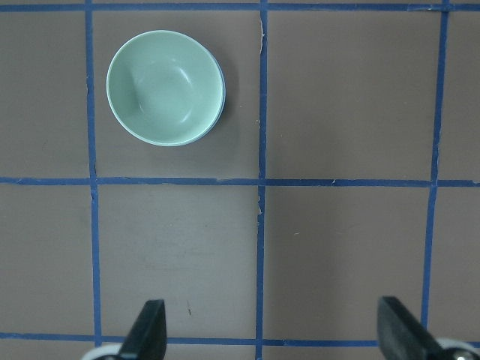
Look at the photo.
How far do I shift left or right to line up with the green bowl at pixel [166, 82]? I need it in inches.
Measured left/right from the fingertips, the green bowl at pixel [166, 82] sits 4.6 inches to the left.
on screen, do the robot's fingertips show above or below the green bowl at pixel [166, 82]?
The robot's fingertips appear below the green bowl at pixel [166, 82] in the photo.
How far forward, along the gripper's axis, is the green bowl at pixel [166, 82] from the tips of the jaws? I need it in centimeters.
Projected onto the approach axis, the distance from the fingertips to the green bowl at pixel [166, 82] comes to 32.5 centimeters.
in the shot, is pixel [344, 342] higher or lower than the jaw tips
In the shot, pixel [344, 342] appears lower than the jaw tips.
